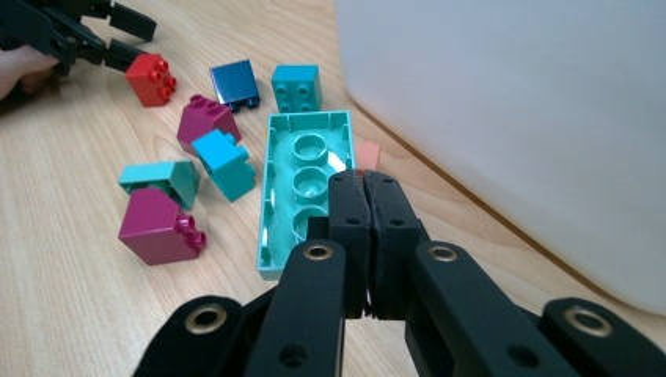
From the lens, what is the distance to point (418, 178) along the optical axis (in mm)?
214

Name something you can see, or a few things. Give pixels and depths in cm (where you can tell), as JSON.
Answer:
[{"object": "long teal brick", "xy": [303, 189]}, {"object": "bin", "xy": [509, 118], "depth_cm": 13.9}]

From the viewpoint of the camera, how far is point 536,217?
0.521ft

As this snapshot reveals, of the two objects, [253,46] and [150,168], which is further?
[253,46]

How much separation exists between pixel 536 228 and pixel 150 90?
290 millimetres

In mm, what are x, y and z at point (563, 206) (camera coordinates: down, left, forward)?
(8, -97, 143)

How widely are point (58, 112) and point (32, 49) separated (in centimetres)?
5.2

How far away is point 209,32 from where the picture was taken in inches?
14.52

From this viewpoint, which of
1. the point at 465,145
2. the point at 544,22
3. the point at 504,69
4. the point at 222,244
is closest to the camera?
the point at 544,22

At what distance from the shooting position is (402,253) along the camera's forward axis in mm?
79

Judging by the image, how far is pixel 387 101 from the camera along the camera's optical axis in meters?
0.21

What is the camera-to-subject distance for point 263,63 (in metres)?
0.32

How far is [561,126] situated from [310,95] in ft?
0.54

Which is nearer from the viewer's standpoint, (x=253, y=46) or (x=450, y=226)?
(x=450, y=226)

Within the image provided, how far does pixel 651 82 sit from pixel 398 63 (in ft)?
0.36

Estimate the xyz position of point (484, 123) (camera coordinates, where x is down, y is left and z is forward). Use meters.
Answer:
(-0.029, -0.068, 0.152)

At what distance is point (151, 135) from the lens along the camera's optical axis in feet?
0.88

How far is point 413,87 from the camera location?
0.596 feet
